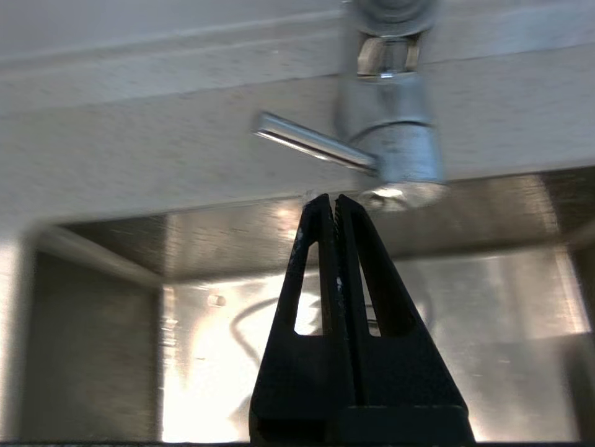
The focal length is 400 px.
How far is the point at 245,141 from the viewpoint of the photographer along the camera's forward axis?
0.864 feet

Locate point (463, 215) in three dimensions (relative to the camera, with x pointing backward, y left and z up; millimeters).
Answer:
(-351, -145, 7)

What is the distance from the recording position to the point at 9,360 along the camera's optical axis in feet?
0.850

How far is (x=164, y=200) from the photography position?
25.6 cm

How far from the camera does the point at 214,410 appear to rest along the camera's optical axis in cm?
45.7

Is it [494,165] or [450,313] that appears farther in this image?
[450,313]

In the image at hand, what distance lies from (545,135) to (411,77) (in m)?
0.133

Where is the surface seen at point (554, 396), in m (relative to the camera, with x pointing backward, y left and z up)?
(-0.442, -0.287, -0.193)

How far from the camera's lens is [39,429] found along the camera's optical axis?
0.954 ft

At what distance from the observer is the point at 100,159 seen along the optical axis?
258mm

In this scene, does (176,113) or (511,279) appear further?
(511,279)

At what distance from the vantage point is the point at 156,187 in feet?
0.843

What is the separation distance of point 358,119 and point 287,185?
2.82 inches

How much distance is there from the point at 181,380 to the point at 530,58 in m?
0.464

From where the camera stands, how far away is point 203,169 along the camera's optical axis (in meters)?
0.260

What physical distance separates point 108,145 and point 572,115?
31.6cm

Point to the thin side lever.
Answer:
(310,141)
